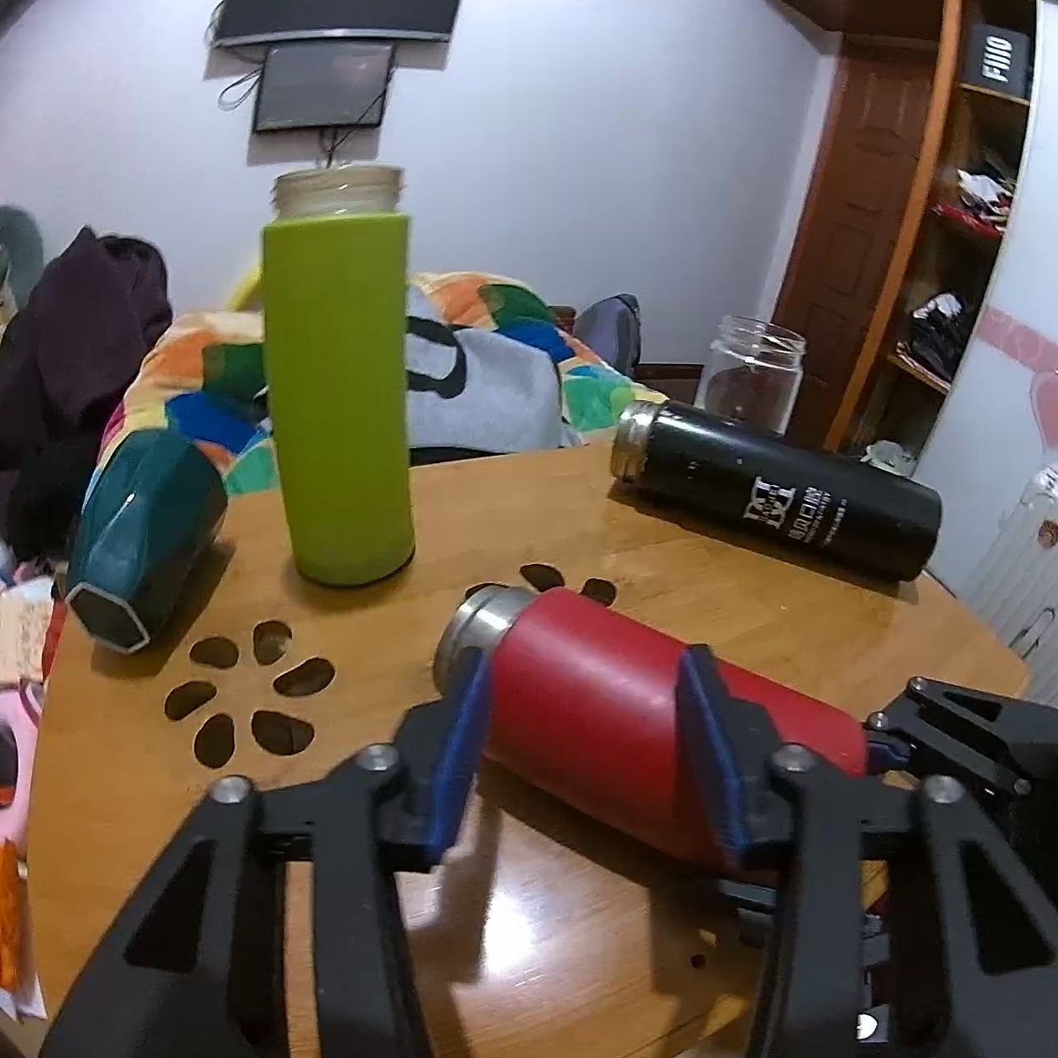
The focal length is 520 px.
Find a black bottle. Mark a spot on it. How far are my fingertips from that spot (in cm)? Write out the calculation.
Where the fingertips would meet: at (587, 665), depth ≈ 13.1 cm
Black bottle: at (869, 519), depth ≈ 27.0 cm
Ahead = object depth - fingertip depth = 27.0 - 13.1 = 13.9 cm
Right of the fingertips ≈ 16.4 cm
Down from the fingertips ≈ -4.1 cm
Total distance = √(ahead² + right² + down²) = √(13.9² + 16.4² + (-4.1)²) = 21.9 cm
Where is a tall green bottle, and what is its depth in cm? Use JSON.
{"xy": [333, 254], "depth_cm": 14.7}
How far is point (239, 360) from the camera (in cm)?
58.8
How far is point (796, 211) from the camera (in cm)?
202.0
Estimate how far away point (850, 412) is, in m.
1.43
